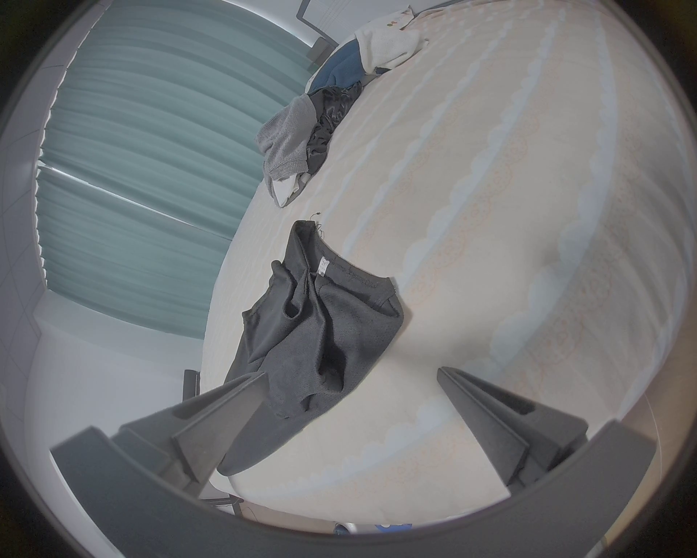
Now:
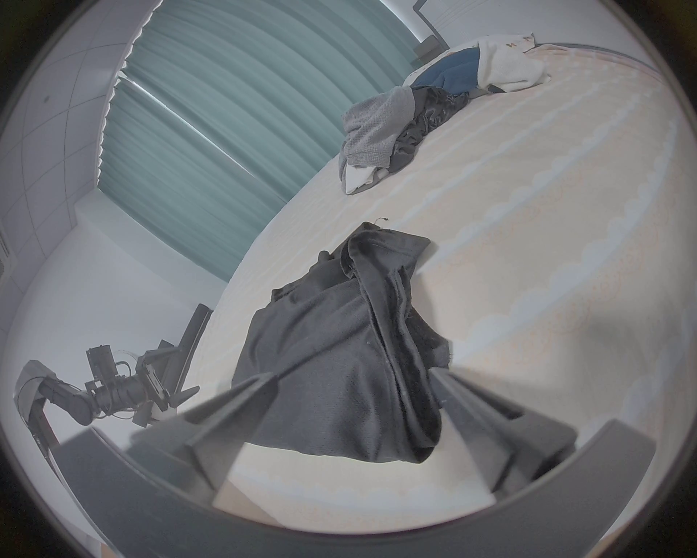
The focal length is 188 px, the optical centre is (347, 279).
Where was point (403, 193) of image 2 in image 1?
[326, 186]
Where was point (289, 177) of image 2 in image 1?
[227, 214]
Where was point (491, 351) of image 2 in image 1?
[424, 269]
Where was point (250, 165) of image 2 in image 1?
[185, 215]
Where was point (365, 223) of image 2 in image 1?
[298, 222]
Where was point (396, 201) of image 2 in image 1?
[322, 196]
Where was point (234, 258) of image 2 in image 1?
[201, 311]
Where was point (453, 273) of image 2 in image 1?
[377, 228]
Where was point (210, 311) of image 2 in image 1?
[198, 372]
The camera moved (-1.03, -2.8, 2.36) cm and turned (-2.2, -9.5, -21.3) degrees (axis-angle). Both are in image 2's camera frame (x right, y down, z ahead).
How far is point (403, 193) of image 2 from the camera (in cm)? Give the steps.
In image 1: (326, 186)
Lens distortion: small
Corrected for the turn = (326, 186) rotated by (2.2, 9.5, 21.3) degrees = (394, 180)
Disparity in y = 180 - 193 = -13 px
Pixels from centre = 180 - 279 = -99 px
Depth = (focal length · move down - pixels from centre · move ahead) / disparity = (188 · (-2.8) - (-99) · 2.36) / (-13) = (-526.4 - (-233.64)) / (-13) = -292.76 / (-13) = 22.5 cm
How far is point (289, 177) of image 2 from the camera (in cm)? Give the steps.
In image 1: (227, 214)
Lens distortion: too large to triangulate
Estimated depth ≈ 148.2 cm
